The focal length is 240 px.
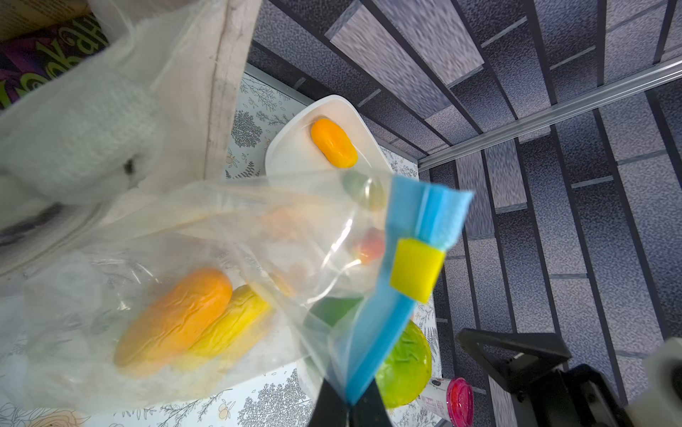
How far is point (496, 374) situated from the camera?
0.620 feet

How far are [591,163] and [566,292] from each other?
30.0 cm

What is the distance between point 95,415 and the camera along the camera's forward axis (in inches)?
9.08

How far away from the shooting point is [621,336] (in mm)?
507

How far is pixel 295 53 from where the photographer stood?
0.436 meters

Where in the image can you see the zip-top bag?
(221, 241)

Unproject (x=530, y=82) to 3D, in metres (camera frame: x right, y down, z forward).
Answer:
(0.407, -0.266, 0.524)

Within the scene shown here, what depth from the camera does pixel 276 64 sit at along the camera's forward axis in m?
0.456

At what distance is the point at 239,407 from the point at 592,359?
72.9cm

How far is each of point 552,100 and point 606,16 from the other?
0.700ft

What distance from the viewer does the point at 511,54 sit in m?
0.457

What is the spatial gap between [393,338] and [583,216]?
30.01 inches

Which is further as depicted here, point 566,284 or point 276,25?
point 566,284

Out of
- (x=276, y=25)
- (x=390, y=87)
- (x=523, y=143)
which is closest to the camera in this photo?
(x=276, y=25)

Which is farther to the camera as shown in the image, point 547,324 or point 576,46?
point 547,324

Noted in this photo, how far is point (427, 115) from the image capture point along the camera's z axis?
2.065 feet

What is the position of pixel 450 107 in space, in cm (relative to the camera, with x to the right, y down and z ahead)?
(26.7, -24.6, 60.2)

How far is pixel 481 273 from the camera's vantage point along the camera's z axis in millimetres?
723

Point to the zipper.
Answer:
(380, 325)
